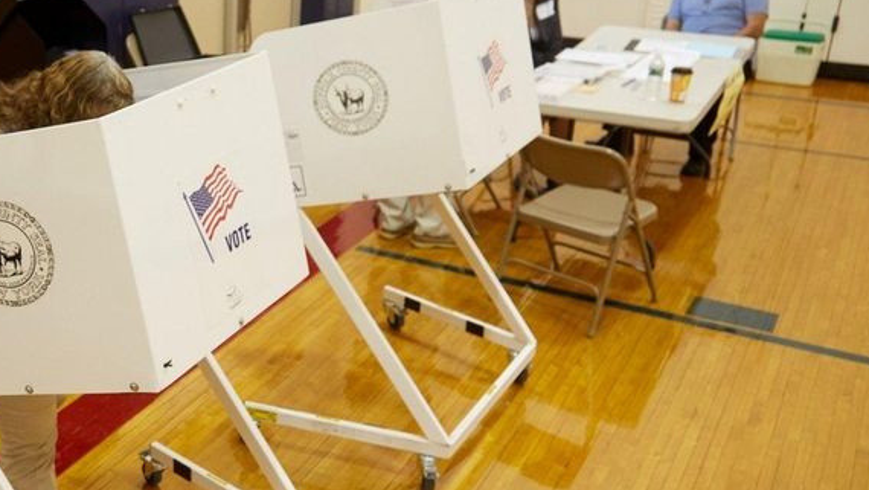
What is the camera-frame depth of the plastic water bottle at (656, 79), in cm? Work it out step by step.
Edge pixels: (659, 53), (655, 99)
Actual size across the view ≈ 21.5 cm
Apparent size = sqrt((659 - 655)^2 + (99 - 53)^2) = 46 px
Focal length ≈ 1060 px
Depth = focal length * actual size / apparent size = 1060 * 21.5 / 46 = 495.4 cm
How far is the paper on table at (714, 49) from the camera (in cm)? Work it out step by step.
Edge pixels: (689, 46), (738, 51)
Actual size across the view ≈ 26.2 cm
Apparent size = sqrt((738 - 689)^2 + (51 - 46)^2) = 49 px
Depth = focal length * actual size / apparent size = 1060 * 26.2 / 49 = 566.8 cm
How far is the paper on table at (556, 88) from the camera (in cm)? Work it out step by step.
Edge pixels: (536, 89), (582, 82)
Actual size across the view ≈ 21.6 cm
Apparent size = sqrt((582 - 536)^2 + (89 - 82)^2) = 47 px
Depth = focal length * actual size / apparent size = 1060 * 21.6 / 47 = 487.1 cm
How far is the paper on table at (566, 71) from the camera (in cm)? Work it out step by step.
Edge pixels: (536, 68), (605, 71)
Actual size across the view ≈ 33.5 cm
Apparent size = sqrt((605 - 536)^2 + (71 - 68)^2) = 69 px
Depth = focal length * actual size / apparent size = 1060 * 33.5 / 69 = 514.6 cm
